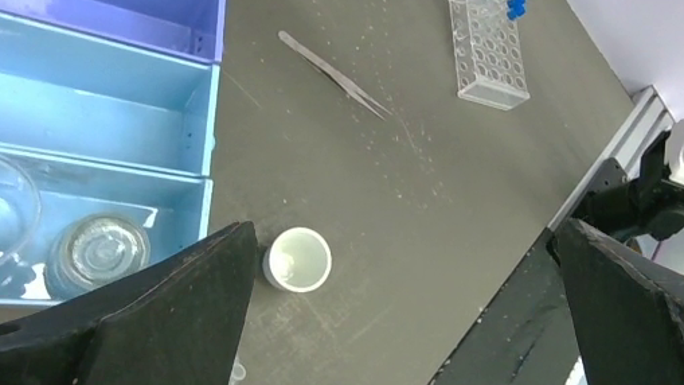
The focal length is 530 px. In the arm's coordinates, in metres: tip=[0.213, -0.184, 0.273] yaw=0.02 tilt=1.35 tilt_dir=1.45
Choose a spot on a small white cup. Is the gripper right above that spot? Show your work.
Small white cup: pixel (297, 260)
Where the gripper would land: (199, 334)
Error right in the image ≈ 0.060 m
Error up in the image ≈ 0.057 m
Image right, in the arm's axes = (cos(yaw), sin(yaw)) = (cos(0.02), sin(0.02)) = (1.000, 0.020)
Image up, in the arm's axes = (-sin(yaw), cos(yaw)) = (-0.020, 1.000)
Move = error right · image right + error up · image up = 0.060 · (1.000, 0.020) + 0.057 · (-0.020, 1.000) = (0.059, 0.058) m
New position = tip + move = (0.213, -0.184) + (0.059, 0.058) = (0.272, -0.126) m
Length of the move = √(0.059² + 0.058²) = 0.083 m
Lined up (within 0.02 m)? 0.083 ≥ 0.02, so no
